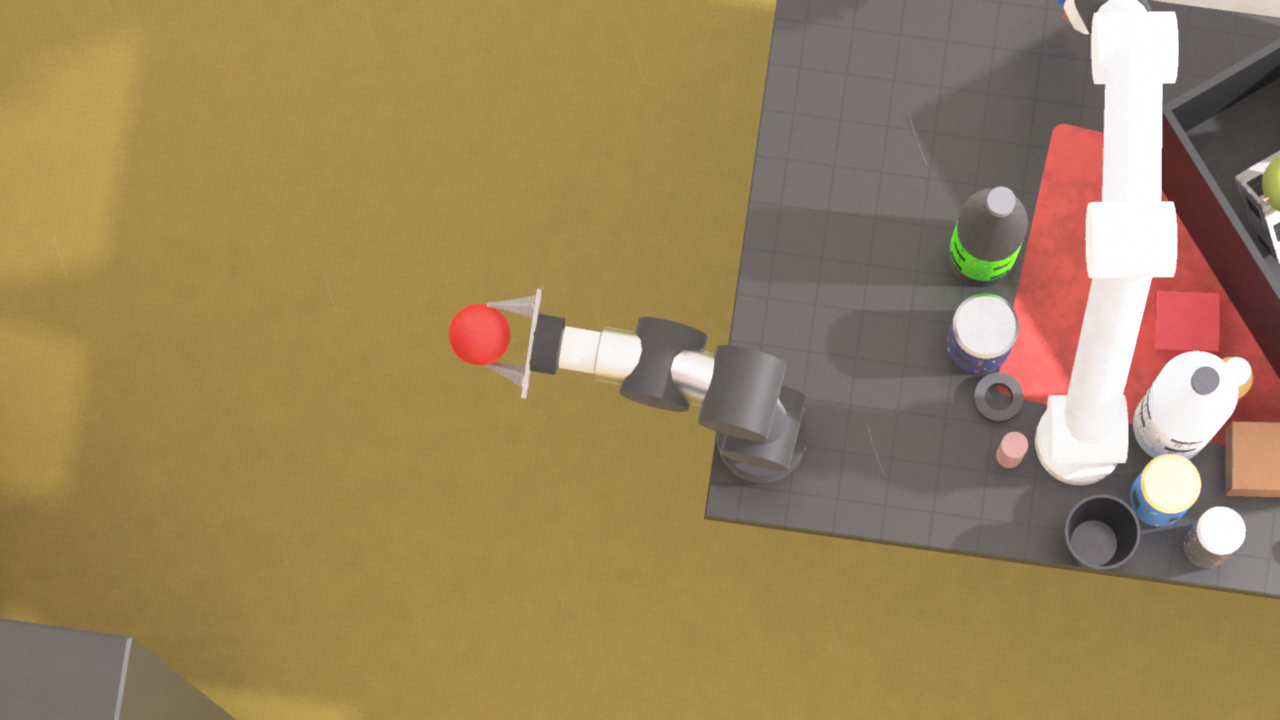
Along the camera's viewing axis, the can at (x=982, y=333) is 4.61 m out.
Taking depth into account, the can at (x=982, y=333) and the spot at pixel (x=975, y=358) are 0.03 m apart.
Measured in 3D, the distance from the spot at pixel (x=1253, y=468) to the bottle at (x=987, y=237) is 0.42 m.
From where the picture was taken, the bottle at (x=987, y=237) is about 4.52 m away.
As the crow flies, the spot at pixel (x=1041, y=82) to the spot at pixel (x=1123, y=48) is 0.44 m.
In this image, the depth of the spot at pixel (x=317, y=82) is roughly 5.41 m.
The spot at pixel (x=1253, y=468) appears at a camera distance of 4.63 m.
